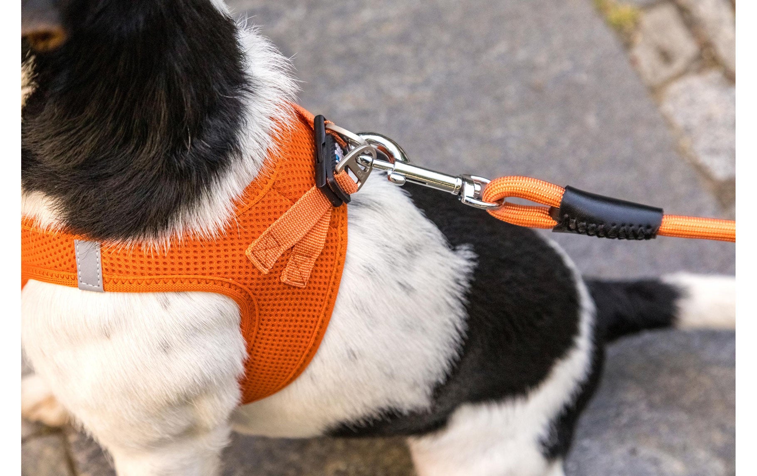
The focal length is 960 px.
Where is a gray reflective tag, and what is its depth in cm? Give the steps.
Location: (88, 265)
Edge pixels: (85, 240), (93, 290)
Apparent span = sqrt((93 - 85)^2 + (290 - 240)^2) = 51 px
True span ≈ 2.2 cm
Depth = focal length * true span / apparent span = 960 * 2.2 / 51 = 41.4 cm
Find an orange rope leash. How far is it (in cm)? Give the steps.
Location: (556, 196)
Edge pixels: (483, 193), (733, 235)
Apparent span = sqrt((733 - 483)^2 + (235 - 193)^2) = 254 px
True span ≈ 12.4 cm
Depth = focal length * true span / apparent span = 960 * 12.4 / 254 = 46.9 cm
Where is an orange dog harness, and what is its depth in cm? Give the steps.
Location: (235, 263)
Edge pixels: (23, 272), (344, 259)
Apparent span = sqrt((344 - 23)^2 + (272 - 259)^2) = 321 px
True span ≈ 14.5 cm
Depth = focal length * true span / apparent span = 960 * 14.5 / 321 = 43.4 cm
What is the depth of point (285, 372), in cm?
46.9
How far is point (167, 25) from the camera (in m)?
0.396
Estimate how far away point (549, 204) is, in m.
0.468
